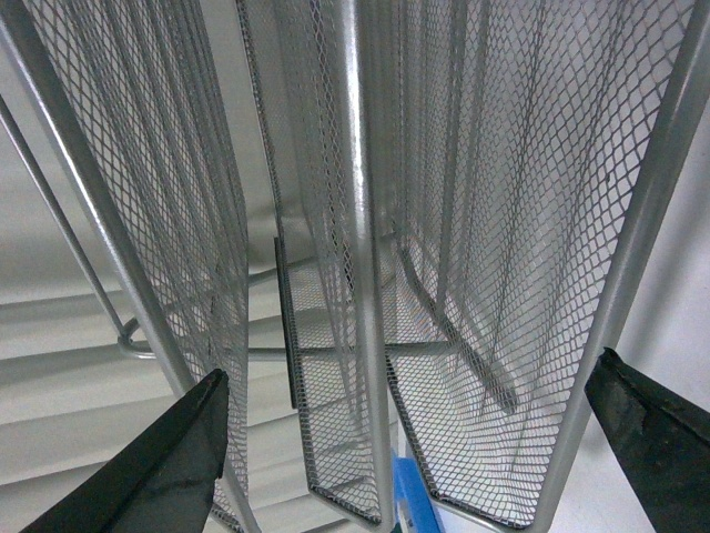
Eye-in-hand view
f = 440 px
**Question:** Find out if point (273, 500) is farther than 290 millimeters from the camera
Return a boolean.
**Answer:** True

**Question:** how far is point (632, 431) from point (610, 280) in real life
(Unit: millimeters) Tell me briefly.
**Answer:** Around 37 millimeters, point to point.

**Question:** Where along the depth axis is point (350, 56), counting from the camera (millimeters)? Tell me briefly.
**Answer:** Roughly 85 millimeters.

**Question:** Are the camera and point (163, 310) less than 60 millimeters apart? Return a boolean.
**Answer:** False

